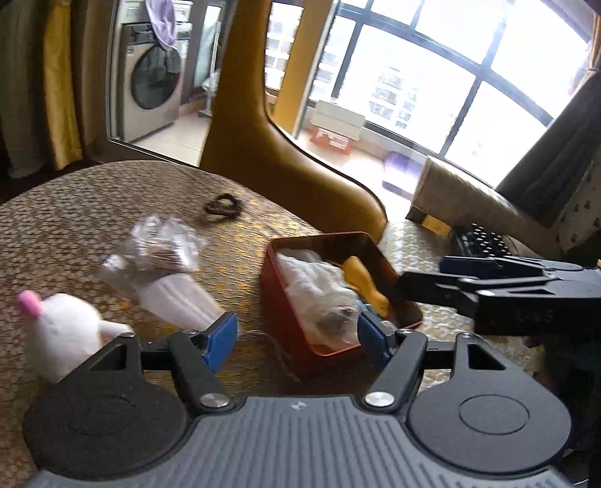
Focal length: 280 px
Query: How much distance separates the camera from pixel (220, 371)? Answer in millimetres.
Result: 290 millimetres.
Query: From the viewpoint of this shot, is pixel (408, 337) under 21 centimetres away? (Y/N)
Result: Y.
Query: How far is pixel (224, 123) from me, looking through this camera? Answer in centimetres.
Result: 74.6 centimetres.
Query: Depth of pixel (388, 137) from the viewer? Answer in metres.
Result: 2.206 metres.
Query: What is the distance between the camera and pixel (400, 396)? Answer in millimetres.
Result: 57 millimetres.
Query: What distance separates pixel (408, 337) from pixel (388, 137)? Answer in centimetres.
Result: 245.4 centimetres.
